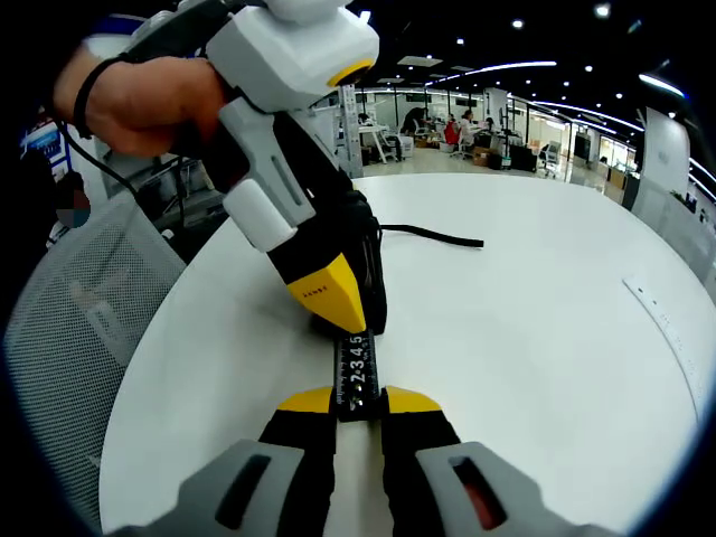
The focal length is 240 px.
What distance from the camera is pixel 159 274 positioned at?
9.49 inches

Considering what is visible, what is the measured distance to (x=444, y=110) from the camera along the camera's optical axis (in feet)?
15.292

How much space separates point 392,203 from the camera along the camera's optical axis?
1.191 ft

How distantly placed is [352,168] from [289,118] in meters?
0.867

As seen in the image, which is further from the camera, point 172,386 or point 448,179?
point 448,179

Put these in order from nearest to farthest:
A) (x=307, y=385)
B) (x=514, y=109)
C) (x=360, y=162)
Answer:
1. (x=307, y=385)
2. (x=360, y=162)
3. (x=514, y=109)

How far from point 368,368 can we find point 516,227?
0.935 feet

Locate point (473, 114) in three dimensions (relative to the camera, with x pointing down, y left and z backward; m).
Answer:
(-4.046, -2.774, -4.400)

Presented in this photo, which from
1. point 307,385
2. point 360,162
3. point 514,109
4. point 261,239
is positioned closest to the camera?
point 261,239

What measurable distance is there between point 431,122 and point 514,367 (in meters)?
6.200

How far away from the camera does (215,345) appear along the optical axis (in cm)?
16.3

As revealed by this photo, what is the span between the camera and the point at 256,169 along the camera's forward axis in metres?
0.075

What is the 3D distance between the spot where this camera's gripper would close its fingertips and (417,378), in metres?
0.031

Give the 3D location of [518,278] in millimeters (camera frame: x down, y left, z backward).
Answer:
(1, -151, -194)

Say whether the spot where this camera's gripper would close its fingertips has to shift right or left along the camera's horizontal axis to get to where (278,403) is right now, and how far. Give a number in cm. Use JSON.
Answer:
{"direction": "left", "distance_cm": 5.6}

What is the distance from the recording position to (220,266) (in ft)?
0.860

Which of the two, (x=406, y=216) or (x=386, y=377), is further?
(x=406, y=216)

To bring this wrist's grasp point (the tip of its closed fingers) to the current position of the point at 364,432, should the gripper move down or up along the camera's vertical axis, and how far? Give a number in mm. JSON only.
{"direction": "down", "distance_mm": 22}

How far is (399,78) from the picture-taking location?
14.561 feet

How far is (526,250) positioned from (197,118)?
31.3 centimetres

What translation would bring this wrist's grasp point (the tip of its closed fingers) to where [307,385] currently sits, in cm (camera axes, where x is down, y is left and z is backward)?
(0.7, 3.9, -1.0)

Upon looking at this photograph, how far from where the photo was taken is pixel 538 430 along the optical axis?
0.087 m

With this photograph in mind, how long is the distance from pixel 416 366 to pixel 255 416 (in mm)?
107

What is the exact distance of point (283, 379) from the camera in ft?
0.455

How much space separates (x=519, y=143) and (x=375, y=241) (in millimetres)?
5204

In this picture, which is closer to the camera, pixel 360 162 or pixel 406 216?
pixel 406 216

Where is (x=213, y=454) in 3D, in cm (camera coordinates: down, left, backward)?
(10.9, 9.1, -9.1)
